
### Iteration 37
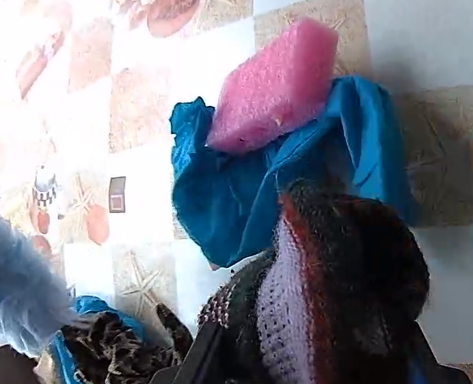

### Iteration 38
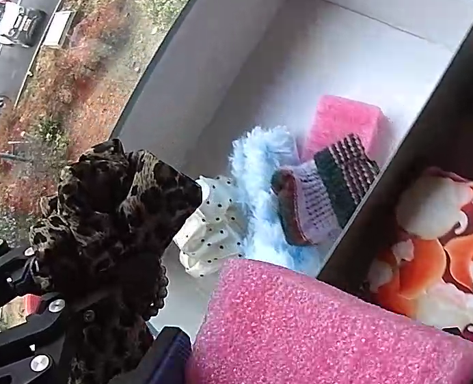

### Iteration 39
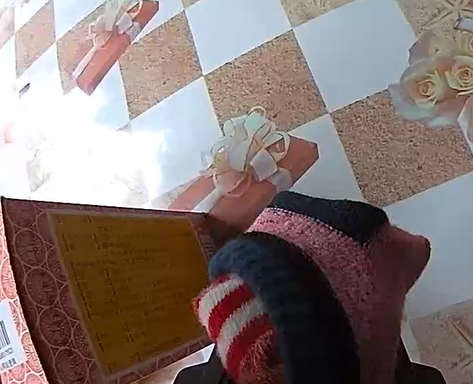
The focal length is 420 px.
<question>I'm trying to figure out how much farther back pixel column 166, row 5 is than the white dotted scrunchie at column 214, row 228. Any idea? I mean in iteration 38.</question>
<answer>approximately 46.1 inches</answer>
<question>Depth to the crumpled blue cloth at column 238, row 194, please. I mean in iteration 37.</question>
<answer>approximately 8.5 inches</answer>
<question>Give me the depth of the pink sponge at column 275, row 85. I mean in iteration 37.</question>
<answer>approximately 7.1 inches</answer>
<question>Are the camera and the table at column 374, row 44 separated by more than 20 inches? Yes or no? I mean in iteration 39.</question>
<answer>no</answer>
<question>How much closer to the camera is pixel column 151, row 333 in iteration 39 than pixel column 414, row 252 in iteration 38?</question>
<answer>1.8 inches</answer>
